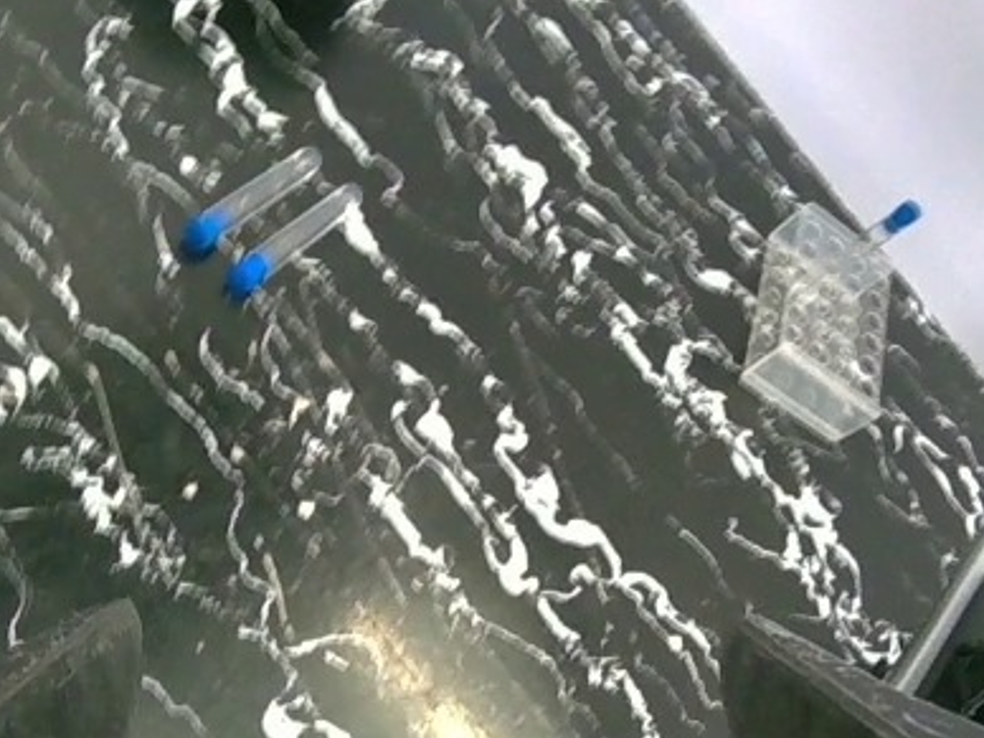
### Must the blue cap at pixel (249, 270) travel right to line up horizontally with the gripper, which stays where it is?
Yes

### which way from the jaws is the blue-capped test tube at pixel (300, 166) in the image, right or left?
Left

